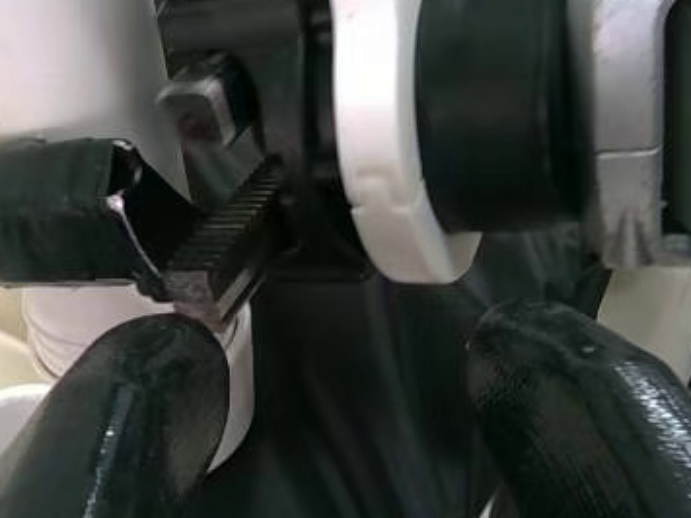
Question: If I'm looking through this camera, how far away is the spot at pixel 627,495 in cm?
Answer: ~6.6 cm.

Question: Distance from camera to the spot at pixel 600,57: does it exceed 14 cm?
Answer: No.

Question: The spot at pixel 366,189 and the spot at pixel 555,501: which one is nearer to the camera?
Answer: The spot at pixel 555,501.

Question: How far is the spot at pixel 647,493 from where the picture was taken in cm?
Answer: ~6.5 cm.

